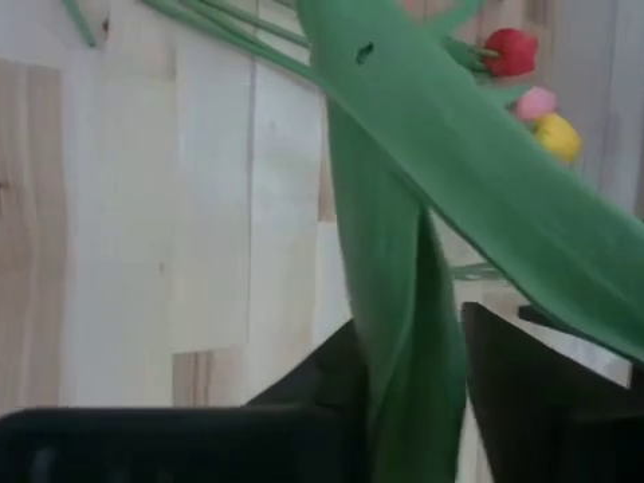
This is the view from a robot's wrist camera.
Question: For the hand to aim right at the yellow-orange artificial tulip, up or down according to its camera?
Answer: up

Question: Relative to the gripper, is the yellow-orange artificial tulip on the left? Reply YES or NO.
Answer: NO

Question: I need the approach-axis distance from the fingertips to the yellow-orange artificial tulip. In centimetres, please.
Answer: 23.7

